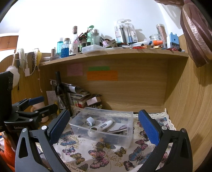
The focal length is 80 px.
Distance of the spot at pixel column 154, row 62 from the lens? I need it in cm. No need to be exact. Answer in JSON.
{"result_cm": 39}
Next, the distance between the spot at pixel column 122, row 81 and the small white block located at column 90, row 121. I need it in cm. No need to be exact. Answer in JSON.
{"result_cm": 29}
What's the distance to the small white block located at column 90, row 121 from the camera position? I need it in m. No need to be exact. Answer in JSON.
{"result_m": 0.38}
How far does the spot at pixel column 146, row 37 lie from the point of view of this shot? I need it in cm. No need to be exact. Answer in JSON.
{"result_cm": 38}
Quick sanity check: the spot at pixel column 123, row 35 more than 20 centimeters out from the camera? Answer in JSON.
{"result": true}
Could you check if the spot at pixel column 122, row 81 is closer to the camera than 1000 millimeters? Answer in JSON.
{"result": true}
